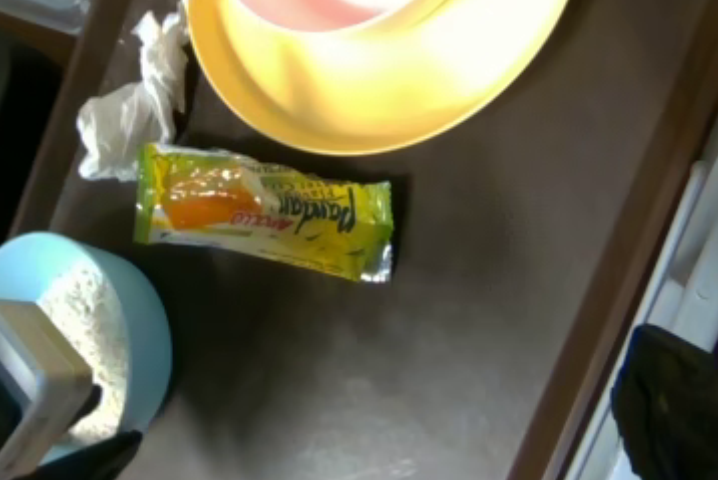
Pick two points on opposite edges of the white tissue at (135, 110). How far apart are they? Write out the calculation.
True size ≈ 8.9 cm
Edge pixels: (89, 179), (187, 34)
Size in the image = √((187 − 89)² + (179 − 34)²) = 175 px
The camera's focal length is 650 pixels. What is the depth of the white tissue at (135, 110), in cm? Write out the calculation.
Depth = focal length × true size ÷ size in the image = 650 × 8.9 ÷ 175 = 33.1 cm
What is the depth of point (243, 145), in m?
0.321
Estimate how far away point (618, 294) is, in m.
0.234
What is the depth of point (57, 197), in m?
0.377
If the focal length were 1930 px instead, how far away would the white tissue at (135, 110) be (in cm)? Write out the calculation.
Depth = focal length × true size ÷ size in the image = 1930 × 8.9 ÷ 175 = 98.2 cm
